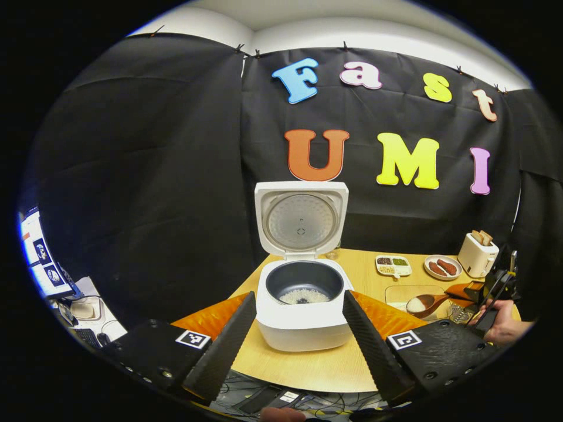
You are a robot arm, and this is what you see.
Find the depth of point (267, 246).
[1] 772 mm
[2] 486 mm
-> 2
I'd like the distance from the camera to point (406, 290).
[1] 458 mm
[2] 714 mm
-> 1
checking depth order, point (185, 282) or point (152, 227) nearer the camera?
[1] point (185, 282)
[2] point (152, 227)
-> 2
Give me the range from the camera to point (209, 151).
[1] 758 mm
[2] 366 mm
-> 1
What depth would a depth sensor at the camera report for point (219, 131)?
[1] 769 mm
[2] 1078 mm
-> 1
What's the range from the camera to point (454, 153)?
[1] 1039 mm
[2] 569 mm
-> 2
